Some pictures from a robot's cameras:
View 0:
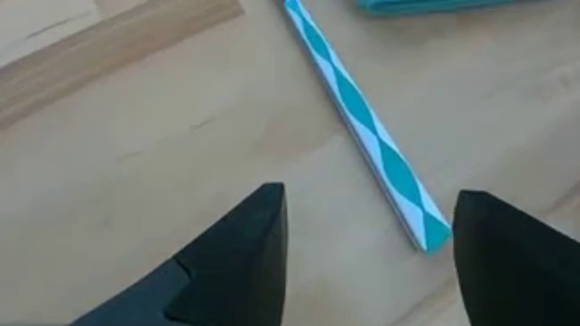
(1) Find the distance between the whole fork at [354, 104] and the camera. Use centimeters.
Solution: 24.2 centimeters
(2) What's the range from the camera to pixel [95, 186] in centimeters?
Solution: 22.6 centimeters
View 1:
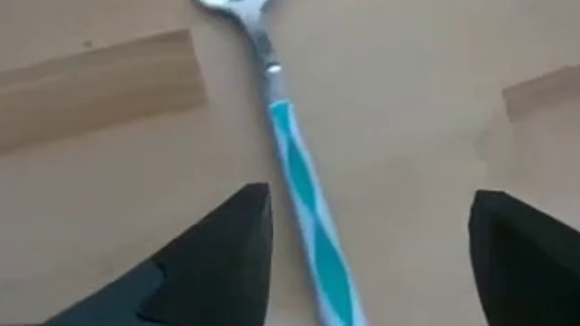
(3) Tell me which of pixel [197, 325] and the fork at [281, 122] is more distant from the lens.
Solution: the fork at [281, 122]
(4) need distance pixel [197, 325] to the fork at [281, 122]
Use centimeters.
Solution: 11.1 centimeters
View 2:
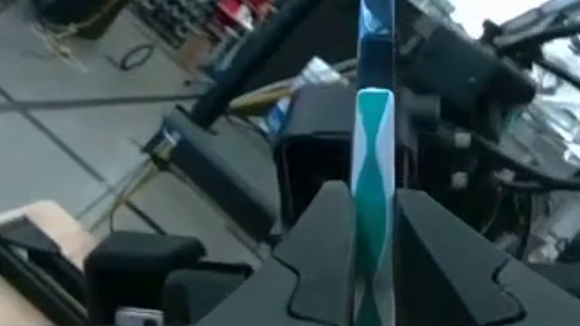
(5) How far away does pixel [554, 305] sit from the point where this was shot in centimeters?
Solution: 6.3 centimeters
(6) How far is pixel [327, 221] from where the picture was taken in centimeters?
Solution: 8.8 centimeters
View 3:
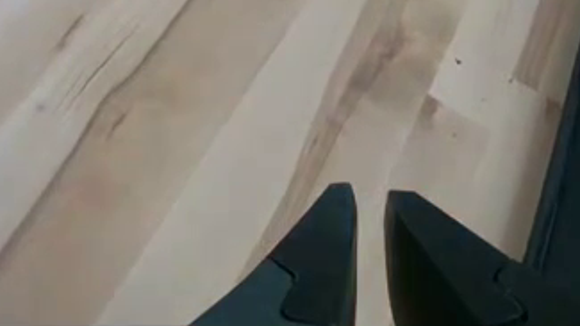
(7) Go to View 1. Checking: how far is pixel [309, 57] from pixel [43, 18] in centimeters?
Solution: 7.6 centimeters
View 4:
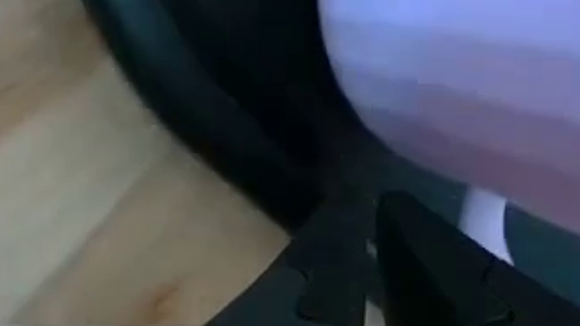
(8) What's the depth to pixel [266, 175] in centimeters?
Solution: 11.9 centimeters
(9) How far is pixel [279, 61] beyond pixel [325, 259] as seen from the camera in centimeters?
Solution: 3.8 centimeters
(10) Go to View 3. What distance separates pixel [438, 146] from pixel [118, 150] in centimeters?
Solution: 17.0 centimeters
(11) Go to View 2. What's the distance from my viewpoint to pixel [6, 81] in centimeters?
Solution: 302.5 centimeters
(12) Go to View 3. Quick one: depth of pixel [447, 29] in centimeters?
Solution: 35.0 centimeters
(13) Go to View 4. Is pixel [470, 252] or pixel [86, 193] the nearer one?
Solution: pixel [470, 252]
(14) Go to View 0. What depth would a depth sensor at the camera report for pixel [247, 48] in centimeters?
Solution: 24.2 centimeters
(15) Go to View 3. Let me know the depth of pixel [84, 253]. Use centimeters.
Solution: 26.4 centimeters
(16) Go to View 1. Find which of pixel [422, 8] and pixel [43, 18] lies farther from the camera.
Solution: pixel [422, 8]
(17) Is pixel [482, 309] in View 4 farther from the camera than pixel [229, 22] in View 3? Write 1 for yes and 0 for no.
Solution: 0
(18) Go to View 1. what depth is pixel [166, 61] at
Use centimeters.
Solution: 16.6 centimeters
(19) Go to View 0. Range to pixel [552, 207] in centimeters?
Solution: 25.5 centimeters
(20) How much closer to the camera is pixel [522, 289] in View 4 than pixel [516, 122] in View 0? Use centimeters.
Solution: 19.1 centimeters
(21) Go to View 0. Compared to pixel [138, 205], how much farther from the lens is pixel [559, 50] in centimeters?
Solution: 4.0 centimeters
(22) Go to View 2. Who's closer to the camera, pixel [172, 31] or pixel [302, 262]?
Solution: pixel [302, 262]
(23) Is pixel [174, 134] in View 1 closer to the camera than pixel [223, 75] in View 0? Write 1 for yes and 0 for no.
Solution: 1
